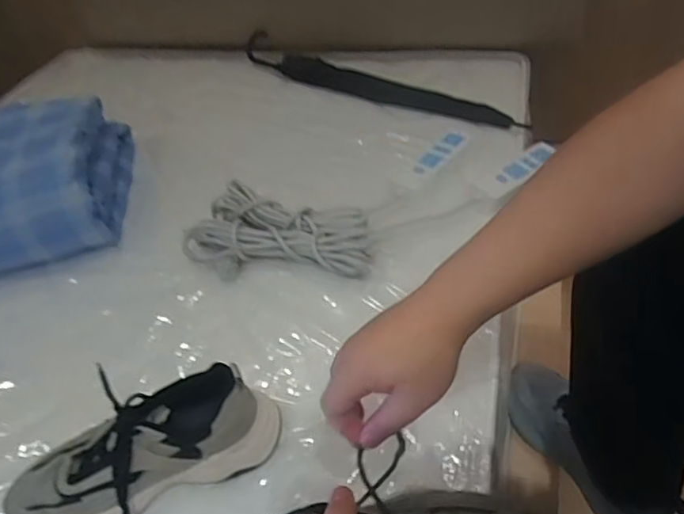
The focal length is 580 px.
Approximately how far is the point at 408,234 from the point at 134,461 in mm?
439

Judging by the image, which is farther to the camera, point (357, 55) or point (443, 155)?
point (357, 55)

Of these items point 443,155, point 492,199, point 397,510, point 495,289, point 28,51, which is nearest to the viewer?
point 495,289

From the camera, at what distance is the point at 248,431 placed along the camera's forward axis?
62.7cm

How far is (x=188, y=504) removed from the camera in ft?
2.015

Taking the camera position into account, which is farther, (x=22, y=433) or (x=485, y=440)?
(x=22, y=433)

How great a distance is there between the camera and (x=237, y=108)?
1.073 m

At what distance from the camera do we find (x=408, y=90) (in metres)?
1.084

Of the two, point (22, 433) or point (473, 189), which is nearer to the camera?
point (22, 433)

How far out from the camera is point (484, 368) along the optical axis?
675mm

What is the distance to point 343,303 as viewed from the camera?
0.776 meters

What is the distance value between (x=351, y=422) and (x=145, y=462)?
0.251 m

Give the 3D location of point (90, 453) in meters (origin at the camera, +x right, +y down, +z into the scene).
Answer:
(-0.252, 0.199, 0.616)

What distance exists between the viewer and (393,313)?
420 mm

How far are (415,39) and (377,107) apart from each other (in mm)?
420

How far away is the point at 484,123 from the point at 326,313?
1.576 ft

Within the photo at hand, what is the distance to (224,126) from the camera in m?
1.037

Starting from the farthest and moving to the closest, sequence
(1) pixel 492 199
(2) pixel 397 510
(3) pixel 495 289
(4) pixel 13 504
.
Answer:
(1) pixel 492 199
(4) pixel 13 504
(2) pixel 397 510
(3) pixel 495 289

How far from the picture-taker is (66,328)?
0.799m

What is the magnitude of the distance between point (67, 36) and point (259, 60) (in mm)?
521

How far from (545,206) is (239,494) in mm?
443

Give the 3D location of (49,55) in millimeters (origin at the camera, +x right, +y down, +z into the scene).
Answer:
(-707, -495, 1462)

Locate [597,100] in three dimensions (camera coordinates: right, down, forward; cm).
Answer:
(37.4, -22.7, 80.3)
